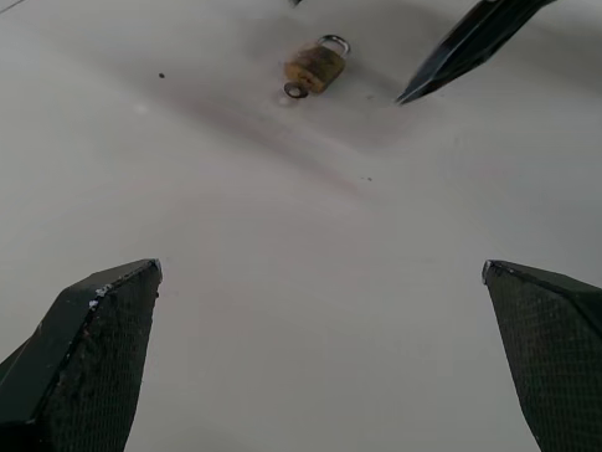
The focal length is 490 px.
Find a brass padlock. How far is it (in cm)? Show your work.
Position in the image: (315, 66)
Edge pixels: (300, 51), (331, 83)
Size in pixels = √((331 - 300)² + (83 - 51)²) = 45 px
True size ≈ 2.3 cm
Depth = focal length · true size / size in pixels = 490 · 2.3 / 45 = 25.0 cm
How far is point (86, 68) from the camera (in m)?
0.230
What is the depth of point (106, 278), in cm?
8.3
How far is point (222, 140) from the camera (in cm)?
22.0
